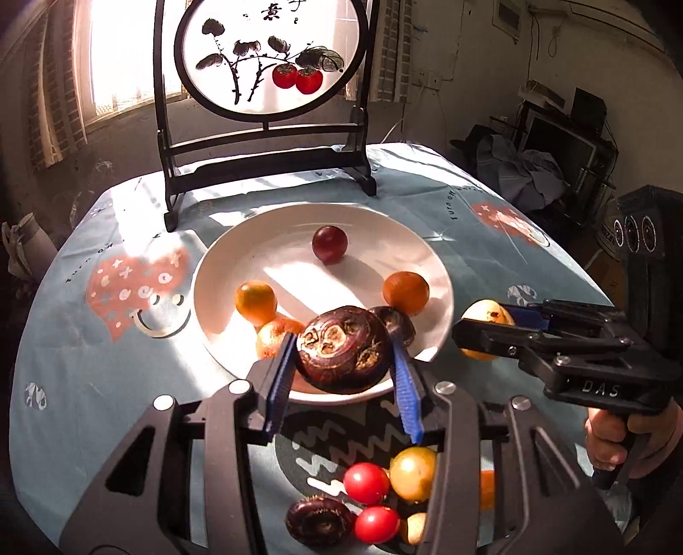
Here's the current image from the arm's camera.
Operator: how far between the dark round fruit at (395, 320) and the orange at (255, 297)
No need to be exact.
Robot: Around 0.12 m.
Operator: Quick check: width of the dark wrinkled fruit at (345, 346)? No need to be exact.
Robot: Around 0.04 m.
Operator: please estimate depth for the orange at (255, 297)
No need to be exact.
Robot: Around 0.21 m.
